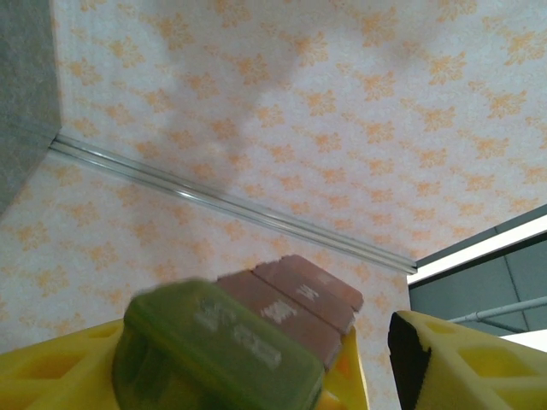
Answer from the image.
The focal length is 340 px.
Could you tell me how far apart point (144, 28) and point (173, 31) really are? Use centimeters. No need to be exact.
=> Straight line: 4 cm.
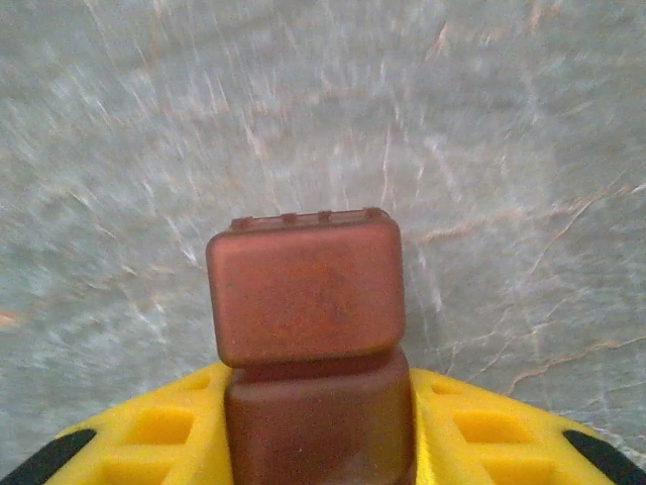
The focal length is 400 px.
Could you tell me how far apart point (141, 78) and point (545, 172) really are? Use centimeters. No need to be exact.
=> Straight line: 15 cm.
